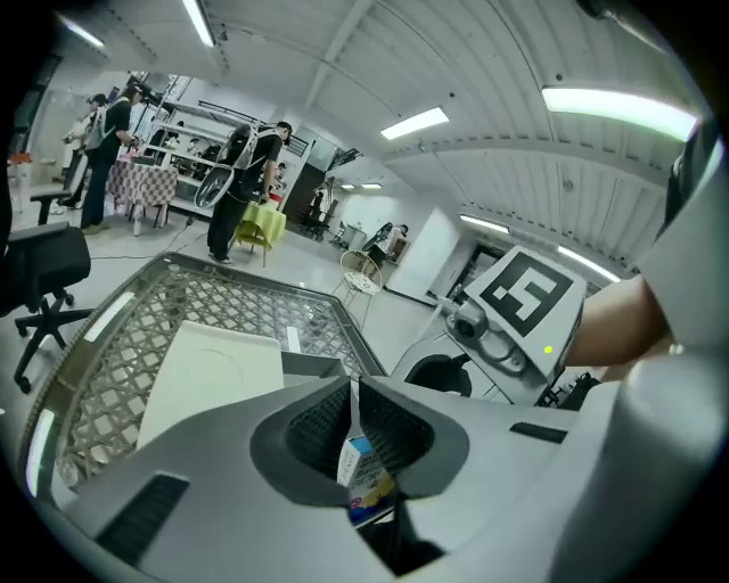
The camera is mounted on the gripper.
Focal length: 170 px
Of point <312, 222> and point <374, 213>, the one in front from the camera's view is point <312, 222>.
Point <357, 277> and point <223, 345> differ in depth, and the closer of them is point <223, 345>.
Point <408, 186> is at a depth of 388 centimetres.
Behind point <361, 360>, at a greater camera distance, sits point <453, 167>, by 205 centimetres.
A string stretched from point <374, 213> to point <453, 167> would measure 279 centimetres.
